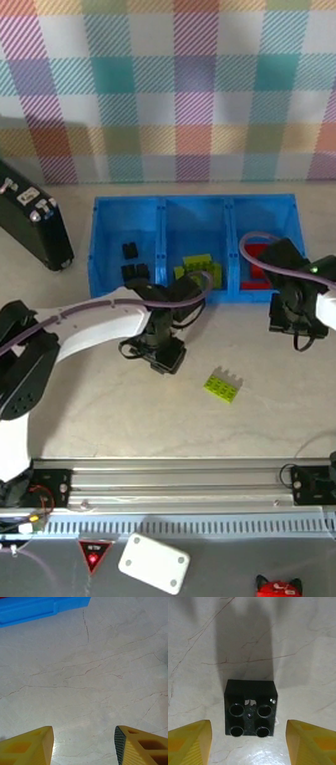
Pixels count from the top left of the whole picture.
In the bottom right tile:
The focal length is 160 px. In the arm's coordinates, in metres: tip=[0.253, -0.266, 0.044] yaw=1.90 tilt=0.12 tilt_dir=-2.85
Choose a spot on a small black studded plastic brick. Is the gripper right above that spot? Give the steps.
Small black studded plastic brick: pixel (250, 706)
Going straight down, the gripper lands at: (248, 722)
Error right in the image ~ 0.002 m
Error up in the image ~ 0.011 m
Image right, in the arm's axes = (cos(yaw), sin(yaw)) = (cos(1.90), sin(1.90)) = (-0.323, 0.946)
Image up, in the arm's axes = (-sin(yaw), cos(yaw)) = (-0.946, -0.323)
Move = error right * image right + error up * image up = 0.002 * (-0.323, 0.946) + 0.011 * (-0.946, -0.323) = (-0.011, -0.002) m
Target = tip + move = (0.253, -0.266) + (-0.011, -0.002) = (0.242, -0.268) m
Length of the move = sqrt((-0.011)**2 + (-0.002)**2) = 0.011 m
Lined up (within 0.02 m)? 0.011 < 0.02, so yes
